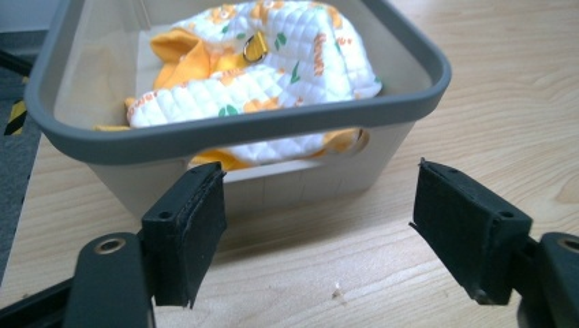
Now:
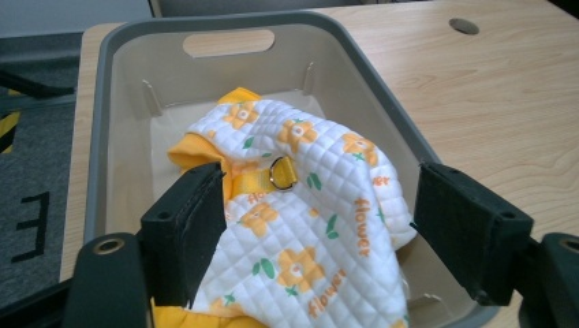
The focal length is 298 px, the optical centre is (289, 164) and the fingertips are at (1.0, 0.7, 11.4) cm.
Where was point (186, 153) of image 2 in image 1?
[166, 39]
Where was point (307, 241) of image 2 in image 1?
[273, 92]
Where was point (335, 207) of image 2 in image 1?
[297, 54]
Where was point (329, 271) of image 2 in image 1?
[289, 105]
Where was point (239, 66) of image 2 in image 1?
out of view
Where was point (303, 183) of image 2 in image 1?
[272, 51]
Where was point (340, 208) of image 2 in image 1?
[302, 53]
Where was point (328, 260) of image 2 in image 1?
[289, 99]
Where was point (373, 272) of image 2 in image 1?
[325, 85]
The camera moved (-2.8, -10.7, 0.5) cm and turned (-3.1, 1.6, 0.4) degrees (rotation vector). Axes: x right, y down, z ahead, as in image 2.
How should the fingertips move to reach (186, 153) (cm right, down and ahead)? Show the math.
Match in image 1: (166, 39)
Lens distortion: small
Corrected for the turn = (166, 39) rotated by (3.1, -1.6, -0.4) degrees = (152, 19)
Shift in y = 19 - 153 = -134 px
Pixels from centre = 19 - 164 = -145 px
Depth = (focal length · move down - pixels from centre · move ahead) / shift = (298 · (-10.7) - (-145) · 0.5) / (-134) = (-3188.6 - (-72.5)) / (-134) = -3116.1 / (-134) = 23.3 cm
Right of the camera = (x - centre x) · depth / focal length = (186 - 289) · 23.3 / 298 = -8.1 cm
Down from the camera = (y - centre y) · depth / focal length = (153 - 164) · 23.3 / 298 = -0.9 cm
From the fingertips = (right, down, depth) - fingertips = (-8.1, -0.9, 23.3) - (1.0, 0.7, 11.4) = (-9.1, -1.6, 11.9) cm
Is that point where the fingertips would close? no
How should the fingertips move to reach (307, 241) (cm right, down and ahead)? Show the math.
Match in image 1: (273, 92)
Lens distortion: small
Corrected for the turn = (273, 92) rotated by (3.1, -1.6, -0.4) degrees = (264, 75)
Shift in y = 75 - 241 = -166 px
Pixels from centre = 75 - 164 = -89 px
Depth = (focal length · move down - pixels from centre · move ahead) / shift = (298 · (-10.7) - (-89) · 0.5) / (-166) = (-3188.6 - (-44.5)) / (-166) = -3144.1 / (-166) = 18.9 cm
Right of the camera = (x - centre x) · depth / focal length = (307 - 289) · 18.9 / 298 = 1.1 cm
Down from the camera = (y - centre y) · depth / focal length = (241 - 164) · 18.9 / 298 = 4.9 cm
From the fingertips = (right, down, depth) - fingertips = (1.1, 4.9, 18.9) - (1.0, 0.7, 11.4) = (0.1, 4.2, 7.5) cm
Is that point where the fingertips would close? no
